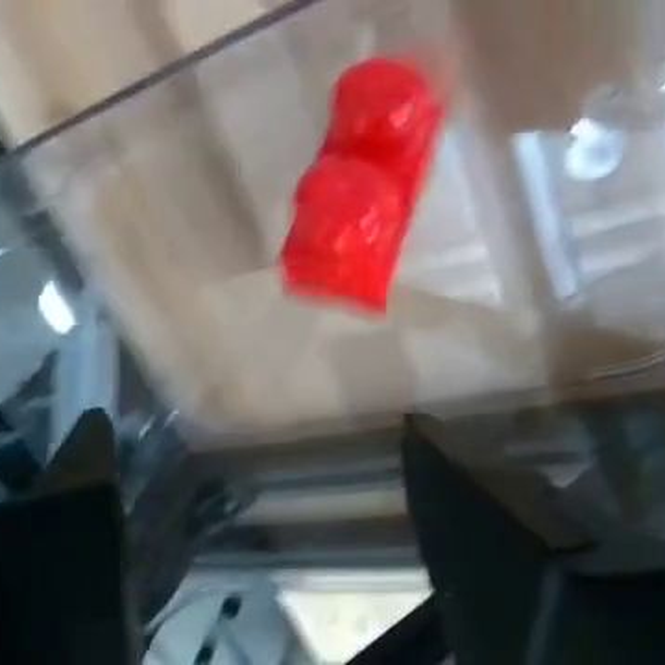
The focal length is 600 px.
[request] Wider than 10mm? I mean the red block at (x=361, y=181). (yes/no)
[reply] yes
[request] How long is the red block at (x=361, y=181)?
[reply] approx. 74mm
